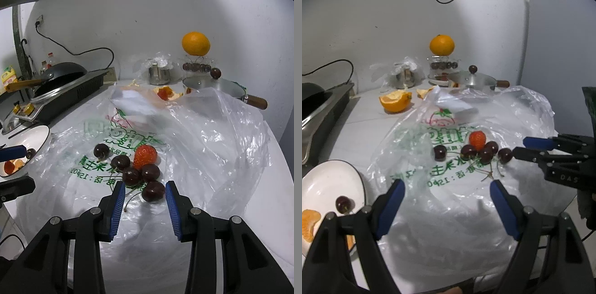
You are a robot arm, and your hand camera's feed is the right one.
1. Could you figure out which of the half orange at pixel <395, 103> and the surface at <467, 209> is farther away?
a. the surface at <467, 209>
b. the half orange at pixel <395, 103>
b
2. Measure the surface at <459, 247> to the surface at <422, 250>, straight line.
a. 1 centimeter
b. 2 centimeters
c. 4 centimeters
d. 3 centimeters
c
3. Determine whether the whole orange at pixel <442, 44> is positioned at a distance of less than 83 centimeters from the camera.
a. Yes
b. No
a
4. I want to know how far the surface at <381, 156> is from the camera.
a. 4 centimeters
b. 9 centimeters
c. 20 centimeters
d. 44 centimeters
c
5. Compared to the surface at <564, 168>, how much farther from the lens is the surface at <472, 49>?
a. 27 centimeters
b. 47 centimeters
b
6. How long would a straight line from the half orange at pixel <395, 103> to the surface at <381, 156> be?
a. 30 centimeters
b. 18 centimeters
b
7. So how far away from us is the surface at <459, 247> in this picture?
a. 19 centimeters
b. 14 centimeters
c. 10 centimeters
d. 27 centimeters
b
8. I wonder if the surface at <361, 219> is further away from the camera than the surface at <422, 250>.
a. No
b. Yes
a
